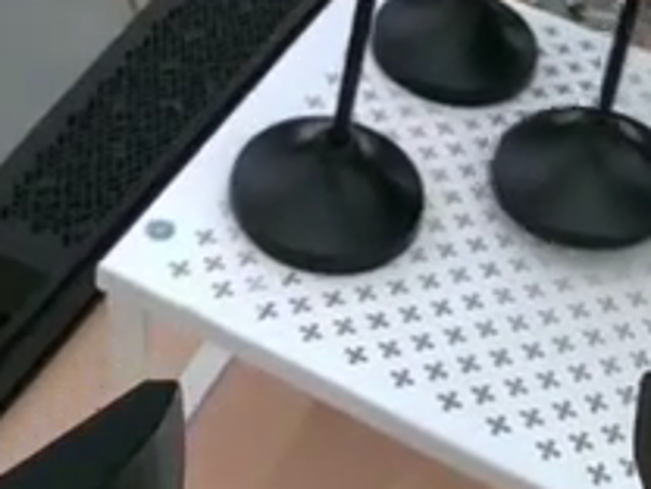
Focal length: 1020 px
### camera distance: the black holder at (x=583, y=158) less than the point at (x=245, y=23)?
yes

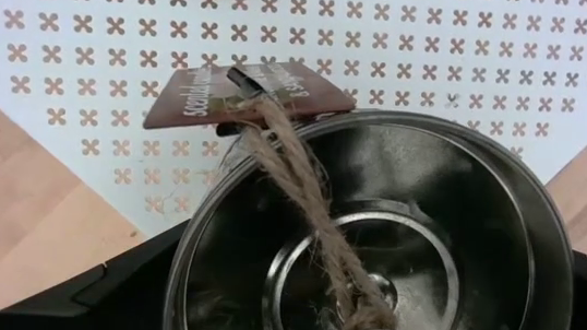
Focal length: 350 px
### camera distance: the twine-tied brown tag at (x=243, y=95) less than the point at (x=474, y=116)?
yes

